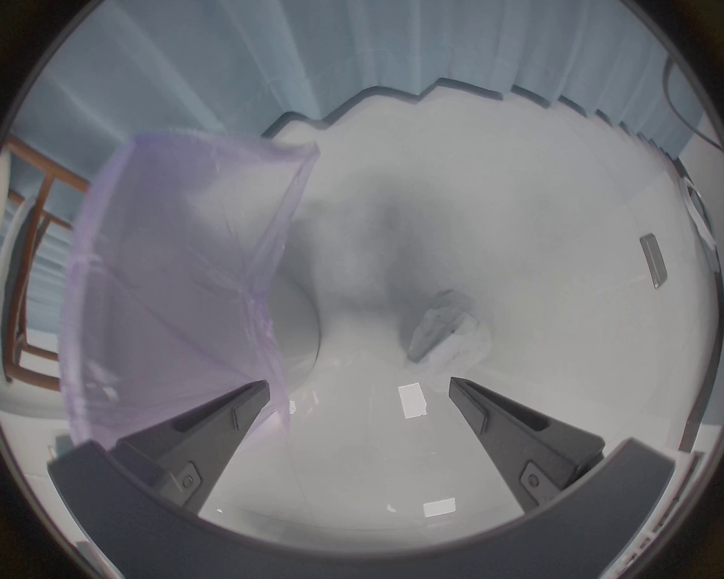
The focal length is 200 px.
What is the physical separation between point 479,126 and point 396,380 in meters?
0.473

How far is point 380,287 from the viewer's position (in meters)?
0.249

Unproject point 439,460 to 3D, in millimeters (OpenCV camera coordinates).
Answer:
(102, 216, 185)

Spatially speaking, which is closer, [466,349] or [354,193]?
[466,349]

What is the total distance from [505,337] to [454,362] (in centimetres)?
10.0

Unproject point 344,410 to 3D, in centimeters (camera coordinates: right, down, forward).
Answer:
(-1.9, 15.4, 22.4)

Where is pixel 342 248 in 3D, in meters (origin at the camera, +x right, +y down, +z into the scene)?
(-0.025, -0.058, 0.271)

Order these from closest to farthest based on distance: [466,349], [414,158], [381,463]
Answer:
[466,349] < [381,463] < [414,158]

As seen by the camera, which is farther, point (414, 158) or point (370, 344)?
point (414, 158)

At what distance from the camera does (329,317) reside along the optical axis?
0.830 ft

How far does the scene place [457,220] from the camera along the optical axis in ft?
0.812

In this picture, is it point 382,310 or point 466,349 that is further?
point 382,310

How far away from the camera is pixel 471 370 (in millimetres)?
205

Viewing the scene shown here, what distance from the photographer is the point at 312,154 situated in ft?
1.065

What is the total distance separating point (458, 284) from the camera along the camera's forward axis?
231 mm

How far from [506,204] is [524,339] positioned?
7.81 inches

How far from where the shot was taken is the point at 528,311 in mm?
203

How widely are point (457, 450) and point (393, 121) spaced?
21.79 inches

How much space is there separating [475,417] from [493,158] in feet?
1.268

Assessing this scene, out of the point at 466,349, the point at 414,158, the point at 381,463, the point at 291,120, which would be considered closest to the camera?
the point at 466,349

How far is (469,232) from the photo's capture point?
9.48 inches

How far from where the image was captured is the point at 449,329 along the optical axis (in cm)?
13.7

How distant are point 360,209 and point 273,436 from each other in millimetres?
368
